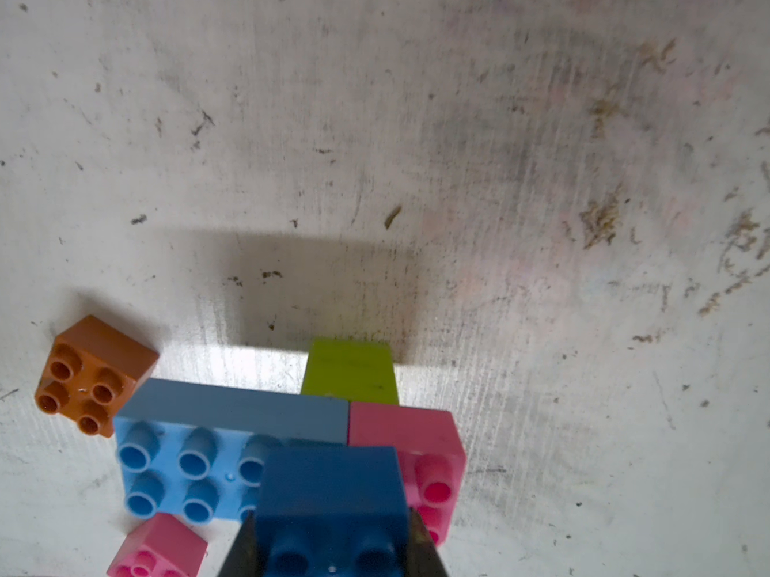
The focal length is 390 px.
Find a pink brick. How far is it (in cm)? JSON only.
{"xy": [428, 454], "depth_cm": 9.7}
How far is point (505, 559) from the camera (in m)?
0.20
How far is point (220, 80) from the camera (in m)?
0.13
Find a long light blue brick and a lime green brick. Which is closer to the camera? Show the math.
Long light blue brick: at (189, 454), depth ≈ 10.3 cm
Lime green brick: at (348, 371), depth ≈ 13.6 cm
Compare the depths: 10.3 < 13.6
Closer to the camera: long light blue brick
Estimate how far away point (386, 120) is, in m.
0.13
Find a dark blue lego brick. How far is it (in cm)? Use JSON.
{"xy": [332, 496], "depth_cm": 8.1}
